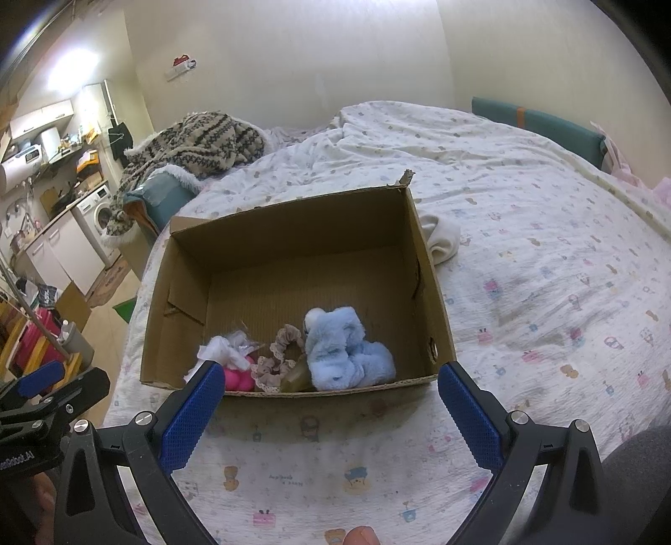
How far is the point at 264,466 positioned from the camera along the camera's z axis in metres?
0.201

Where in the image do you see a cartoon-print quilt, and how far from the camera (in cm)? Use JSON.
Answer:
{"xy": [545, 273], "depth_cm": 28.1}

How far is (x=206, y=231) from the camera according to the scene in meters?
0.274

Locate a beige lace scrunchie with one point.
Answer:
(281,352)

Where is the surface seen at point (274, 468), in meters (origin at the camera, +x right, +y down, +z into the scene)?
(-0.057, 0.169, 0.199)

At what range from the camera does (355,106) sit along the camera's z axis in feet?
3.820

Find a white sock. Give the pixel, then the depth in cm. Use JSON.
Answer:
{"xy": [440, 239], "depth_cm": 31.8}

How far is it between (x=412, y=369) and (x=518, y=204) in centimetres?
44.6

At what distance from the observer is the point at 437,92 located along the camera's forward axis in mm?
1260

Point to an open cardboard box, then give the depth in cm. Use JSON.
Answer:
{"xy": [432, 293], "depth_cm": 20.1}

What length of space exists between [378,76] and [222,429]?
1864mm

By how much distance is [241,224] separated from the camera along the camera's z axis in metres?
0.273

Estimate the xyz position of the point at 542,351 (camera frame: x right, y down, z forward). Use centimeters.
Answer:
(23.5, 6.8, 21.4)

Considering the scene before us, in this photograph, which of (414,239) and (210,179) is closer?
(414,239)

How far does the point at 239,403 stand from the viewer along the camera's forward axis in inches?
9.95

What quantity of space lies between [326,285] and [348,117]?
122.6cm

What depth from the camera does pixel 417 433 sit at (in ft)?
0.636

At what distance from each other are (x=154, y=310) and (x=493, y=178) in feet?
2.526

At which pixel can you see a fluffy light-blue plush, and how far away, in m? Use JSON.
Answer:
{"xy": [344, 348], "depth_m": 0.222}

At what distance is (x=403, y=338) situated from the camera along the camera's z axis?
273mm

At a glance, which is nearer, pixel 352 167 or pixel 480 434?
pixel 480 434
